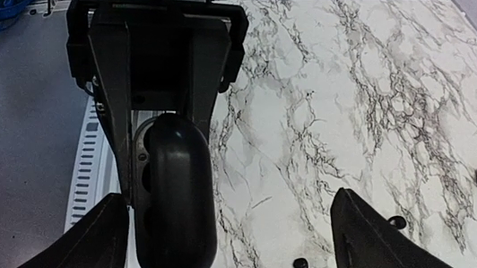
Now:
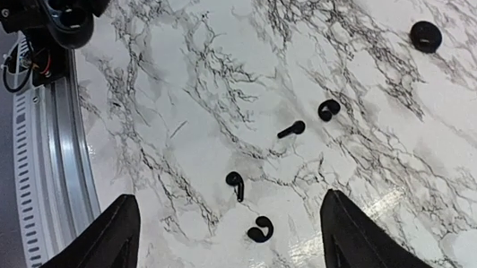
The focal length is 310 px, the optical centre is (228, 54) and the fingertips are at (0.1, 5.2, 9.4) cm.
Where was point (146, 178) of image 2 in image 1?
[218, 239]
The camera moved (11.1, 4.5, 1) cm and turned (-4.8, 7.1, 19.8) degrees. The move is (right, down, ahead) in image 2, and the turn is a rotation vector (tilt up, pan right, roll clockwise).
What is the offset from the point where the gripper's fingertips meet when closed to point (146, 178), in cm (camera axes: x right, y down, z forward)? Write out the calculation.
Same point in image 1: (218, 239)
Lens distortion: too large to triangulate
Depth by eye ≈ 32.2 cm
Right of the camera ≈ -9.2 cm
Down from the camera ≈ 14.1 cm
Offset = (right, down, depth) − fingertips = (-9.2, 14.1, 32.2) − (0.1, 5.2, 9.4) = (-9.3, 8.9, 22.8) cm
Between the fingers? no
